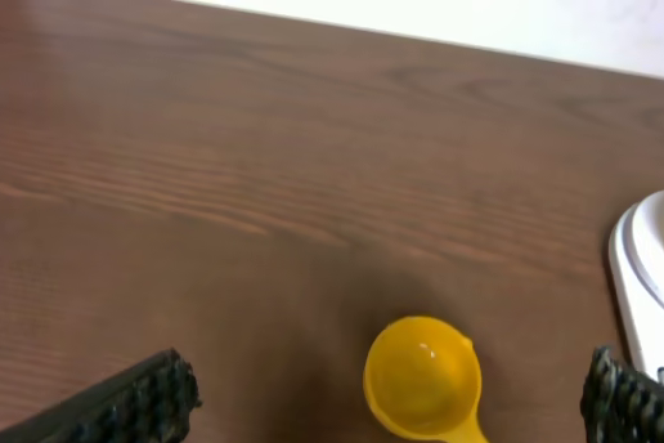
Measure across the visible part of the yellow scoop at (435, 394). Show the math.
Physical size ≈ 6.2 cm
Endpoints: (371, 410), (482, 383)
Size in pixels = √((482 − 371)² + (410 − 383)²) = 114 px
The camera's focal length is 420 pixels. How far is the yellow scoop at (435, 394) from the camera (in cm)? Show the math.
Distance = focal length × physical size / size in pixels = 420 × 6.2 / 114 = 22.8 cm
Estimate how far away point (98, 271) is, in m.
0.28
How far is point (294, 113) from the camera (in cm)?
40.4
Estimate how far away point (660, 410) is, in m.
0.07
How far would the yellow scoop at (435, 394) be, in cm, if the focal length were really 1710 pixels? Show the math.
Distance = focal length × physical size / size in pixels = 1710 × 6.2 / 114 = 93.0 cm
